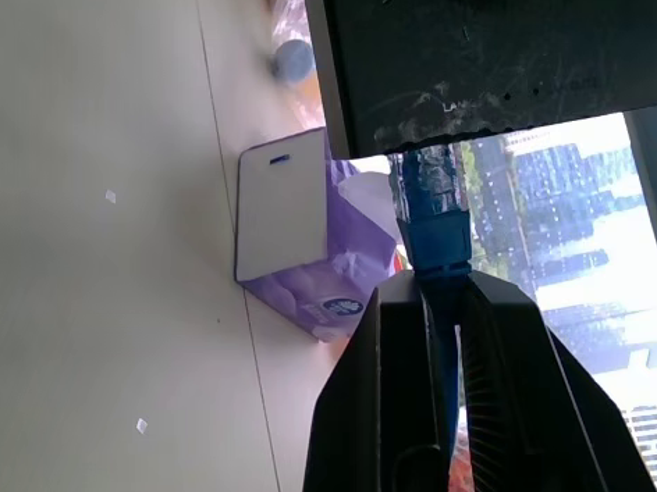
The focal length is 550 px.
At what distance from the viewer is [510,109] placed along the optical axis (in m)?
0.078

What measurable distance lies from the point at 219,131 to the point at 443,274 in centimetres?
29.1

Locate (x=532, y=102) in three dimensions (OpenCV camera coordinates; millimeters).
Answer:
(29, -21, 78)

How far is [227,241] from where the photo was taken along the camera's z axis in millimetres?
320

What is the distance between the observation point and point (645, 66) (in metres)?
0.076

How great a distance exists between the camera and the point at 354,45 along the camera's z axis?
0.245ft

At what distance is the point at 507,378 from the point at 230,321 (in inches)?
9.94

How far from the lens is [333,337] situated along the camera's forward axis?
43.6cm

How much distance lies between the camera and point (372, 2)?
0.242 feet

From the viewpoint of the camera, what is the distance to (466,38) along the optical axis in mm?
76

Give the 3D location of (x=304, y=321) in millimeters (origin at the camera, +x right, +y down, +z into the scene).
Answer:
(-17, 54, 389)

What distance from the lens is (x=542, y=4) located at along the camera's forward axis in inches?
2.93

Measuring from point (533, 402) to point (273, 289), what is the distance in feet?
0.940

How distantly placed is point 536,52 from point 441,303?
0.133 ft

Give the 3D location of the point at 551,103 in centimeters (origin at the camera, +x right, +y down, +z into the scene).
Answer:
(3.2, -2.0, 7.8)

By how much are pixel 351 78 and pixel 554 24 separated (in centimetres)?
2.9

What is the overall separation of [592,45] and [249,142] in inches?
13.51

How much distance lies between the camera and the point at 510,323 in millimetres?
72
